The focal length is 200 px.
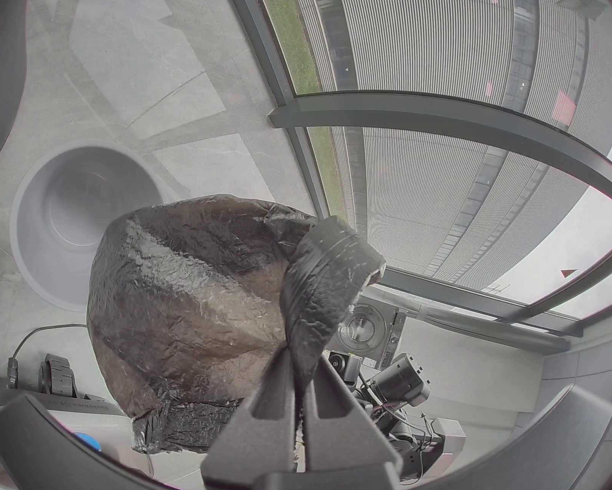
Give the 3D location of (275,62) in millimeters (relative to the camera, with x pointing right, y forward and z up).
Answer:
(-110, 573, 700)

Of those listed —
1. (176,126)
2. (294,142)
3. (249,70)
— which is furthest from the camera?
(294,142)

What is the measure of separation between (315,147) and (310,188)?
0.25 metres

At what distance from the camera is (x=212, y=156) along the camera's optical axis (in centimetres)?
54.3

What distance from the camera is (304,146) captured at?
91.1cm

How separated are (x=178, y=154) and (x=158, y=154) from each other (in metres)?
0.06

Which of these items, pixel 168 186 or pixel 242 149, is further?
pixel 242 149

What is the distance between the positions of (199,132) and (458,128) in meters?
0.78

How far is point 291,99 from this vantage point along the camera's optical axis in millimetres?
721

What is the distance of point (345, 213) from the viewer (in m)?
1.35

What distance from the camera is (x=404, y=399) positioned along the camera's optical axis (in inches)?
7.11

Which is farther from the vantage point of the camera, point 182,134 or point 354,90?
point 354,90

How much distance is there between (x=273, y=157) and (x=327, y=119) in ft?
0.95

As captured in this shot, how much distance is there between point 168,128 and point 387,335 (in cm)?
203.8

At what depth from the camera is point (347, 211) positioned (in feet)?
4.32

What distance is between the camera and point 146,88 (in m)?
0.30

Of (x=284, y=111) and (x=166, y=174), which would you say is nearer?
(x=166, y=174)

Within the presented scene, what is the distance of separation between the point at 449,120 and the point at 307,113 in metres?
0.48

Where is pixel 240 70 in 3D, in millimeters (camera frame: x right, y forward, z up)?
(-218, 510, 600)

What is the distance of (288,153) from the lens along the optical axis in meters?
0.90

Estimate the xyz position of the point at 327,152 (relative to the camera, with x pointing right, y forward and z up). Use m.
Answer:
(0.115, 0.953, 0.472)

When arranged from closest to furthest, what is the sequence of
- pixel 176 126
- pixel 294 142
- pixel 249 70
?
pixel 176 126 → pixel 249 70 → pixel 294 142

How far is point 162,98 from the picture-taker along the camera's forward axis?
34.4cm
